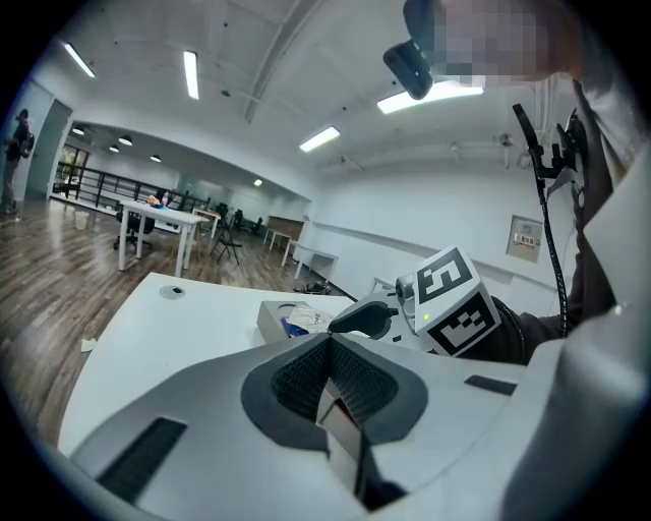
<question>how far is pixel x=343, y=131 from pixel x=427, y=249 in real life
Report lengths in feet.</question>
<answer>9.3 feet</answer>
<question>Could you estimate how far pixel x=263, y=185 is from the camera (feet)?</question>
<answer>16.6 feet</answer>
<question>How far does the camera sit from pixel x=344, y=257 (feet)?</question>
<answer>11.8 feet</answer>
